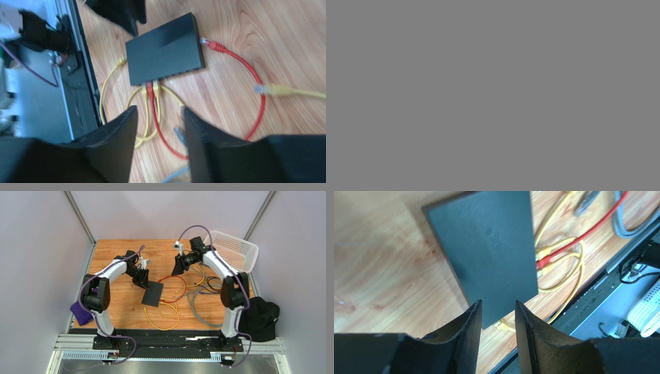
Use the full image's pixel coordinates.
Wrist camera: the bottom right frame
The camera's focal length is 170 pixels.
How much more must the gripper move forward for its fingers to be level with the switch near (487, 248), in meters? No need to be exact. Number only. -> 0.05
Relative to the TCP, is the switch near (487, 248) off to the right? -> No
